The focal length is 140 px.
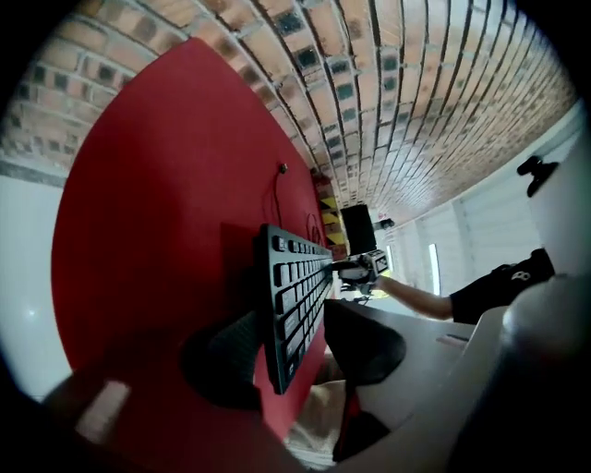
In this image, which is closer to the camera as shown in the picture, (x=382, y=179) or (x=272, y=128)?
(x=272, y=128)

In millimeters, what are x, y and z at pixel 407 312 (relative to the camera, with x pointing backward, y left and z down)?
(-1794, -1905, 1332)

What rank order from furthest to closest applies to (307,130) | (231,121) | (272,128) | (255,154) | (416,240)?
(416,240) > (307,130) > (272,128) > (255,154) > (231,121)

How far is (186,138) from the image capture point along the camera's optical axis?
3.37 inches

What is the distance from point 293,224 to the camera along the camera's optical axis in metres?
0.269

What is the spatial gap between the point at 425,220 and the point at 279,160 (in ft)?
14.064

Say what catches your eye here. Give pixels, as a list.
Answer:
- keyboard (291, 306)

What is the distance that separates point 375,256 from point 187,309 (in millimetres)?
505

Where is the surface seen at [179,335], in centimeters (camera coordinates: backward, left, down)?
(-5.7, 6.8, 6.0)

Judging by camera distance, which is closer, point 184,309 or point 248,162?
point 184,309

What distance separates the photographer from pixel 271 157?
242 millimetres

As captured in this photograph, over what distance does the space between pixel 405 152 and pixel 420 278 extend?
4795 millimetres

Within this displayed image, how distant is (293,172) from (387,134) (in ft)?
1.285

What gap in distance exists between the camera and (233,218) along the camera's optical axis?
0.413 feet

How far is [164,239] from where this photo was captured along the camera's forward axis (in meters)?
0.066

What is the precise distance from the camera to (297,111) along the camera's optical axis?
0.963 feet

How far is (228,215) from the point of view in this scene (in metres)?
0.121

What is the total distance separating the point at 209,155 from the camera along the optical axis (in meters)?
0.108
